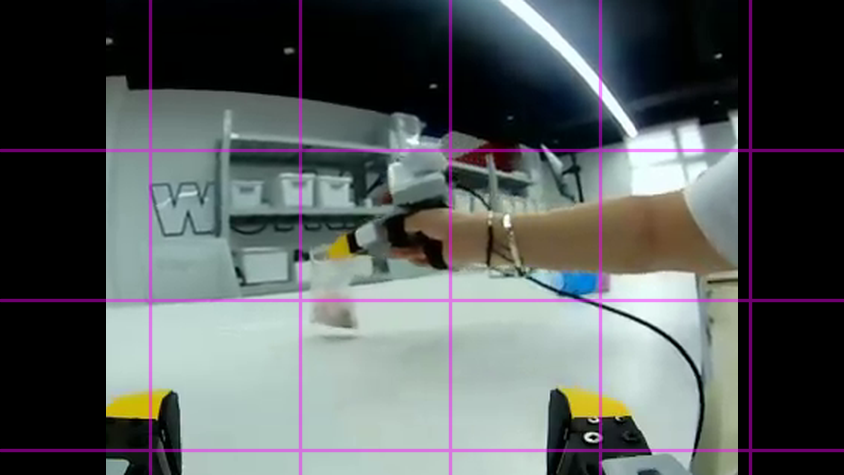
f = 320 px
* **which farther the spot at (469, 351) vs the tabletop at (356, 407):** the spot at (469, 351)
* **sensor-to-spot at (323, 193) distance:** 246.7 cm
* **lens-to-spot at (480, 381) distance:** 26.9 cm
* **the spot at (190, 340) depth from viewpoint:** 39.7 cm
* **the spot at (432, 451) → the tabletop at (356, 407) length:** 8.6 cm
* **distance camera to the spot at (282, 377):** 28.4 cm
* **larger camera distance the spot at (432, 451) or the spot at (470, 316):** the spot at (470, 316)
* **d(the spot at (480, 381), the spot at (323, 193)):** 240.3 cm
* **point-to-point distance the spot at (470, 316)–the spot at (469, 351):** 22.0 cm
